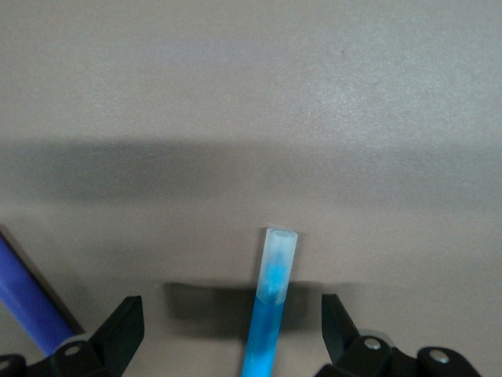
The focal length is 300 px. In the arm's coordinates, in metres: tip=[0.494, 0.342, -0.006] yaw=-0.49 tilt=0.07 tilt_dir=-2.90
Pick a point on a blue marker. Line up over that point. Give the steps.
Blue marker: pixel (271, 313)
Where the gripper would land: (232, 300)
Gap right in the picture ≈ 0.021 m
Gap up in the picture ≈ -0.001 m
Picture right, in the arm's axes = (cos(yaw), sin(yaw)) = (cos(-0.49), sin(-0.49)) = (0.882, -0.471)
Picture up, in the arm's axes = (-sin(yaw), cos(yaw)) = (0.471, 0.882)
Move = gap right × picture right + gap up × picture up = 0.021 × (0.882, -0.471) + (-0.001) × (0.471, 0.882) = (0.018, -0.011) m
Target = tip + move = (0.494, 0.342) + (0.018, -0.011) = (0.512, 0.331) m
Distance to move = √(0.018² + (-0.011)²) = 0.021 m
Lined up before the move (within 0.02 m)? 0.021 ≥ 0.02, so no
